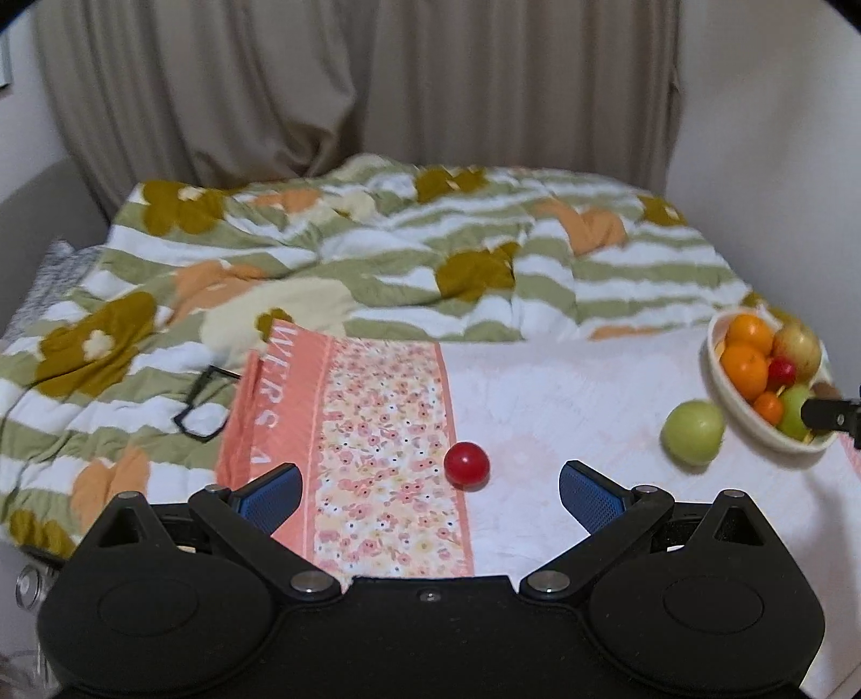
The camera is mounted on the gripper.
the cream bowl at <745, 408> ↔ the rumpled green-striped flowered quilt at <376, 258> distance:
697 millimetres
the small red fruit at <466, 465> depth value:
277 millimetres
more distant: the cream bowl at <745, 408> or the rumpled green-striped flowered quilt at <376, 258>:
the rumpled green-striped flowered quilt
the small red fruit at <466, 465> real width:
34 millimetres
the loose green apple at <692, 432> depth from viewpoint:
262 millimetres
